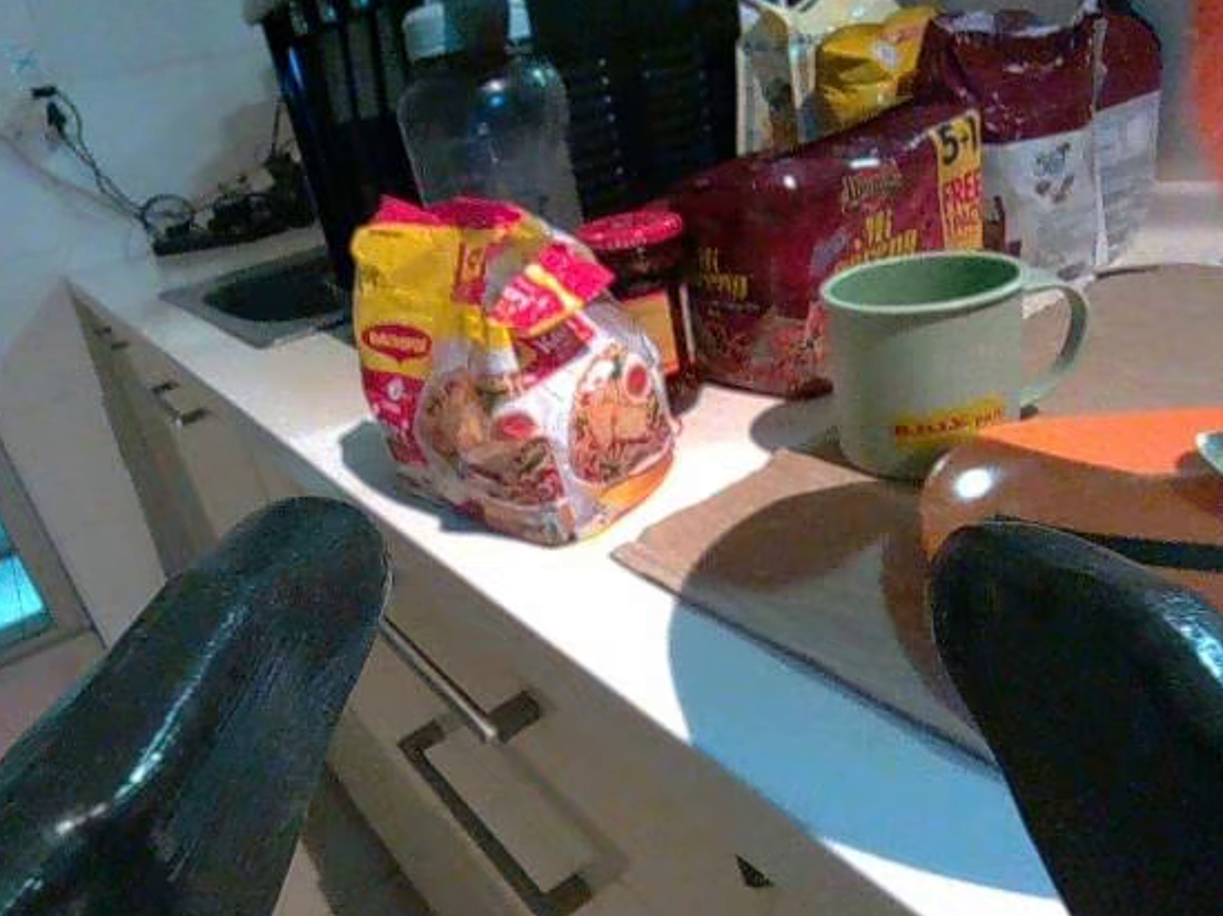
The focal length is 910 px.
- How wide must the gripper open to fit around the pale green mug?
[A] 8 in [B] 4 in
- B
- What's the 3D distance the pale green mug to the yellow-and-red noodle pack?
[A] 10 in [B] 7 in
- B
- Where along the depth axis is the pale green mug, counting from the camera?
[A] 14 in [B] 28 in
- A
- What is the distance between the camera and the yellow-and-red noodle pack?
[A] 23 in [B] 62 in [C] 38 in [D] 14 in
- D
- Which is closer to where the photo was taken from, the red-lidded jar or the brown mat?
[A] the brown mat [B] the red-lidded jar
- A
